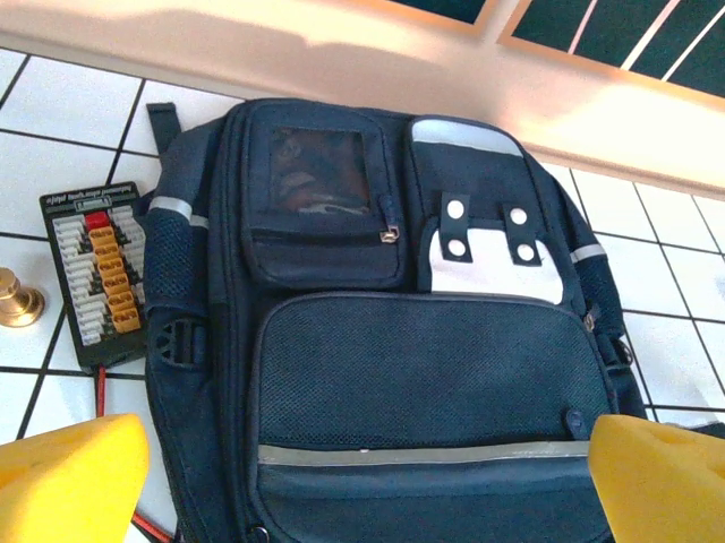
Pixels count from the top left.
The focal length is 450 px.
estimated depth of point (656, 351) ... 17.7 in
farther one between point (194, 165) and point (629, 88) ... Point (629, 88)
point-to-point distance the backpack at (419, 375)–point (68, 243) ... 10.5 in
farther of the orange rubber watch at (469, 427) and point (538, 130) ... Orange rubber watch not visible
